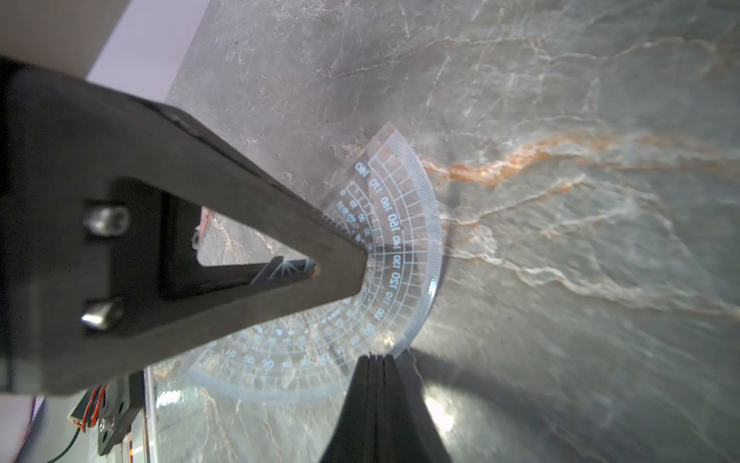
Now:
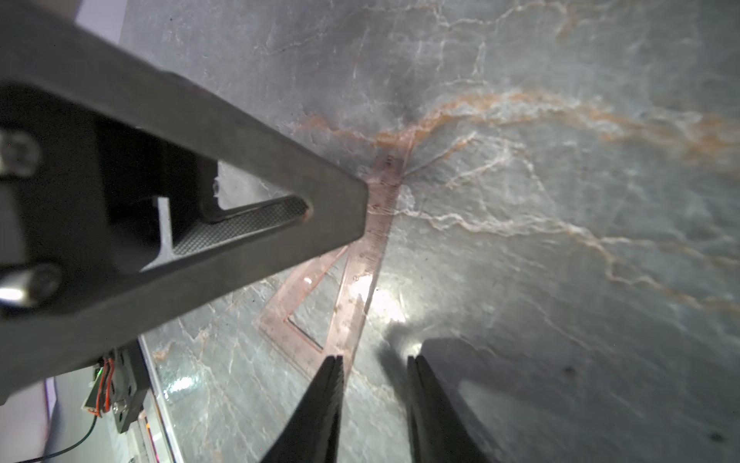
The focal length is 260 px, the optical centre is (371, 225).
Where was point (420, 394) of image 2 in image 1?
on the gripper
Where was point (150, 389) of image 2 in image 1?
[143, 410]
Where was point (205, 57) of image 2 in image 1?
[264, 77]
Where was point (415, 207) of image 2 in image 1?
[497, 253]
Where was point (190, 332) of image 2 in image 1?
[202, 355]
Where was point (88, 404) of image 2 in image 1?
[75, 414]
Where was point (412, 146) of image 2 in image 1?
[496, 182]
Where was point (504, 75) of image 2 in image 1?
[626, 115]
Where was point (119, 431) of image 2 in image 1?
[100, 452]
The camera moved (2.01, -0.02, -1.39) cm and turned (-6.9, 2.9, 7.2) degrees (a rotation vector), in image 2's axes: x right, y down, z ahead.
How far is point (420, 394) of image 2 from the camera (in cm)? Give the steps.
Same point in image 1: it moves with the camera, so can't triangulate
Estimated depth ≈ 7.6 cm
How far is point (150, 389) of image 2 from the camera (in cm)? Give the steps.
Same point in image 1: (143, 410)
Lens distortion: small, but non-square pixels can throw off triangulation
Estimated depth ≈ 23.5 cm
